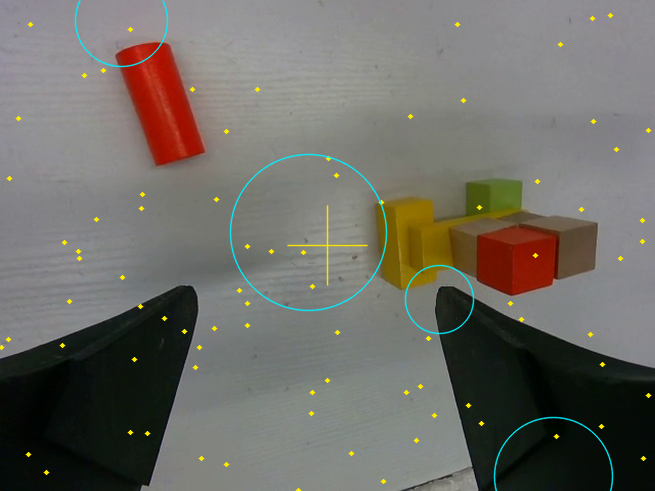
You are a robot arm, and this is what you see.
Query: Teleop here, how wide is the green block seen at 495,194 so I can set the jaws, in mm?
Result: 20
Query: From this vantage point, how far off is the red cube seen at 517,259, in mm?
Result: 183
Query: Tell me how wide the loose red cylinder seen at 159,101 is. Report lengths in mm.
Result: 23
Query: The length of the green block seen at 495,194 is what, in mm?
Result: 35
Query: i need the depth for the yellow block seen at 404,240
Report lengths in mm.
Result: 229
